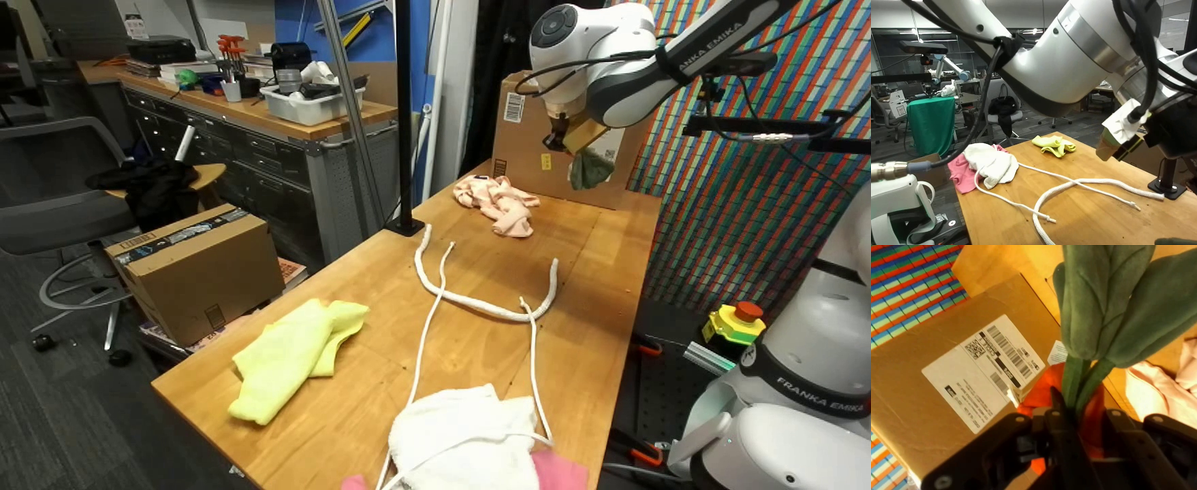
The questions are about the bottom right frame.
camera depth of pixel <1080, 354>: 12 cm
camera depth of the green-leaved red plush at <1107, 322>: 11 cm
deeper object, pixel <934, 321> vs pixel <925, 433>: pixel <934, 321>
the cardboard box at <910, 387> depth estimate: 29 cm
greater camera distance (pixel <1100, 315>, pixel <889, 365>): pixel <889, 365>
